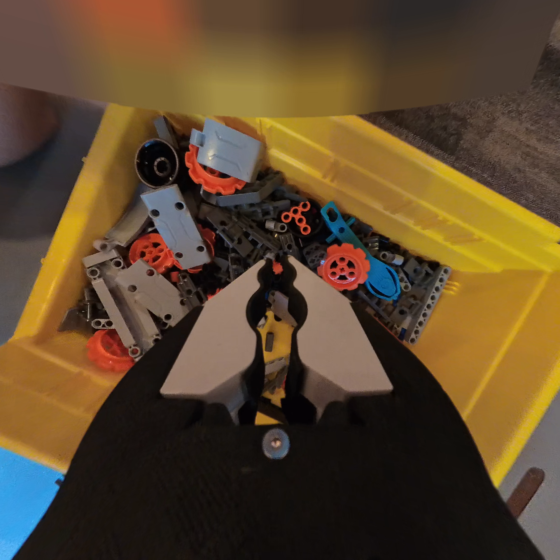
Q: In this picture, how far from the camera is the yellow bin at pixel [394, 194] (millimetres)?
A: 137 mm.
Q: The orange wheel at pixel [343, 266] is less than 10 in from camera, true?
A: Yes.
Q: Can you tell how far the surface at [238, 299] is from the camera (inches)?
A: 4 in.
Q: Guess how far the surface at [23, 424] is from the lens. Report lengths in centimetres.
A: 12 cm.
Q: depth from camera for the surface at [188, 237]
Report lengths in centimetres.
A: 16 cm.
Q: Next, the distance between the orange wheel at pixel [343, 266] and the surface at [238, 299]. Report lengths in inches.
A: 4 in.
